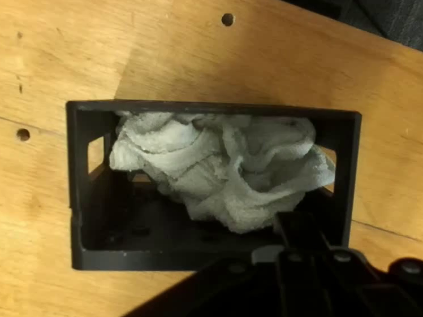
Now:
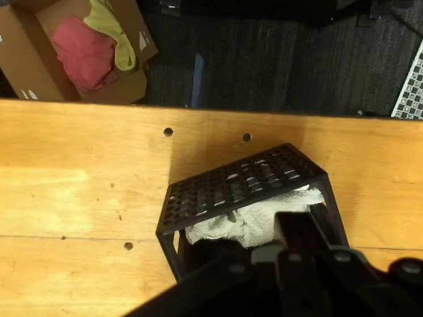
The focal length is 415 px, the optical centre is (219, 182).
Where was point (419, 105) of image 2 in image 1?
hidden
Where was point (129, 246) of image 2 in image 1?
[25, 134]
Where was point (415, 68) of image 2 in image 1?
hidden
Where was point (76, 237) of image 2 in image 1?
out of view
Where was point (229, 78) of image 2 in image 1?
hidden
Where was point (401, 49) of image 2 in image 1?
hidden
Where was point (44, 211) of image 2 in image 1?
out of view
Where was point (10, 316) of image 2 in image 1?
out of view
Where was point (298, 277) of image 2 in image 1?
on the gripper
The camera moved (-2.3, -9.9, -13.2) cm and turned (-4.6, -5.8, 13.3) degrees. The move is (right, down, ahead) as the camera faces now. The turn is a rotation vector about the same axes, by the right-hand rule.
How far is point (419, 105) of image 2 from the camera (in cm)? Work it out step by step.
Match in image 1: hidden, so can't triangulate
Estimated depth ≈ 129.2 cm
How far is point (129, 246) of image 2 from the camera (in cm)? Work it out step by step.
Match in image 1: (25, 134)
Lens distortion: small
Corrected for the turn = (25, 134) rotated by (4.6, 5.8, -13.3) degrees = (63, 143)
Shift in y = 143 − 246 = -103 px
Pixels from centre = 143 − 182 = -39 px
Depth = (focal length × move down − pixels from centre × move ahead) ÷ shift = (415 × (-9.9) − (-39) × (-13.2)) ÷ (-103) = (-4108.5 − 514.8) ÷ (-103) = -4623.3 ÷ (-103) = 44.9 cm
